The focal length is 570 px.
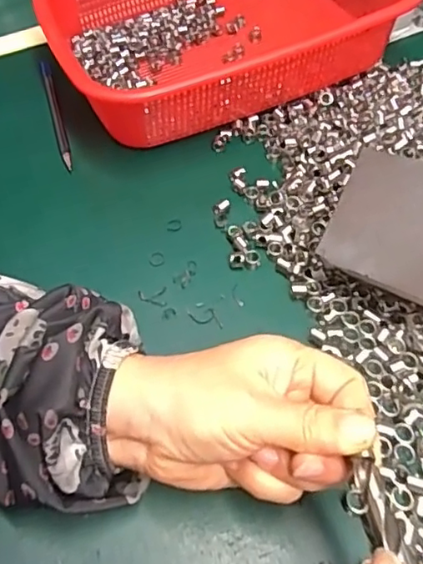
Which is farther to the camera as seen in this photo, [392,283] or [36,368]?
[392,283]

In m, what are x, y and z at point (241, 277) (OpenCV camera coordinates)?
(0.019, -0.004, 0.375)

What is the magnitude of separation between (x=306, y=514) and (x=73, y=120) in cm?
32.7

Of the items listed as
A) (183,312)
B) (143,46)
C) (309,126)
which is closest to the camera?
(183,312)

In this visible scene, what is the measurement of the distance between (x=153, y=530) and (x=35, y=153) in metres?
0.29

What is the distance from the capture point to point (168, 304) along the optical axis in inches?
14.28

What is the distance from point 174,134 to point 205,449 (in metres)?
0.26

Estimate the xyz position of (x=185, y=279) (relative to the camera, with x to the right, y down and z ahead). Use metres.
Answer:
(-0.017, -0.002, 0.373)

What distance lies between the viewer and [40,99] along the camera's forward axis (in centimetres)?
47.6

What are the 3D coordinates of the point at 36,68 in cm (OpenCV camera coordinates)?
(-16.2, -19.7, 49.5)

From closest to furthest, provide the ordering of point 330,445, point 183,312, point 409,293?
point 330,445
point 409,293
point 183,312

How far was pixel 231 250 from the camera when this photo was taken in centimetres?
38.6

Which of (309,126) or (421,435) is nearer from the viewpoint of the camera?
(421,435)

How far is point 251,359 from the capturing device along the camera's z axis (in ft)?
0.88

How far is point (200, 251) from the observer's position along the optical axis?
385 millimetres

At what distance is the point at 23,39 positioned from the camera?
530mm

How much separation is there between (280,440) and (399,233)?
0.14 m

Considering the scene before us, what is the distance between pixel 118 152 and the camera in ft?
1.44

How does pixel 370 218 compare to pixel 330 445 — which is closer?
pixel 330 445

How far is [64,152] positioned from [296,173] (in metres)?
0.18

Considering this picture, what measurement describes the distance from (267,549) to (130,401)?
10.0 centimetres

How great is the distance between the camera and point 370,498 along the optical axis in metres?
0.24

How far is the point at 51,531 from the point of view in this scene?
0.30 m
